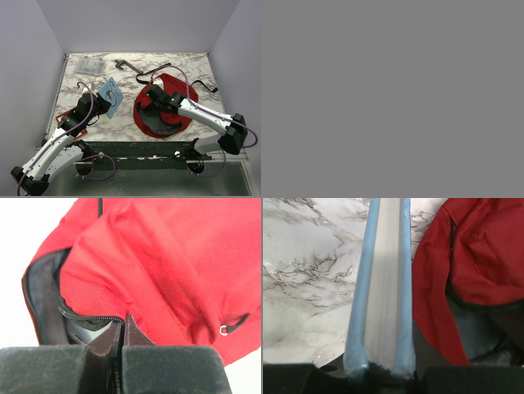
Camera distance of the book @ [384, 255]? 89 mm.
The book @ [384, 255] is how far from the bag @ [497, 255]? 354 mm.
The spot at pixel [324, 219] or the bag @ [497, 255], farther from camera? The bag @ [497, 255].
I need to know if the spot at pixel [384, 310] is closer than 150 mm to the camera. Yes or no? Yes.
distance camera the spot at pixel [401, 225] 97 mm.
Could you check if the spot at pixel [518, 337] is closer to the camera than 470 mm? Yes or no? Yes.
